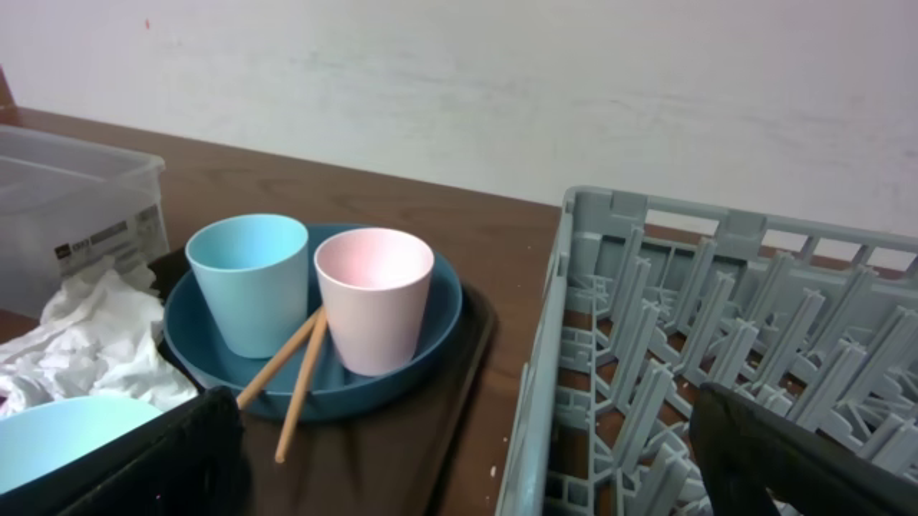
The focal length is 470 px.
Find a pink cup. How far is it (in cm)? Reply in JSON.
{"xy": [375, 260], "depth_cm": 32.8}
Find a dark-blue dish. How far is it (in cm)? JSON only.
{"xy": [346, 393], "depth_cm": 26.6}
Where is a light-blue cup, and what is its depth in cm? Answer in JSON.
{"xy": [247, 252], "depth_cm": 33.2}
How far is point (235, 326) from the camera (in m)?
0.301
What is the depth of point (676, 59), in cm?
48.7
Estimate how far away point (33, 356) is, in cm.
27.3
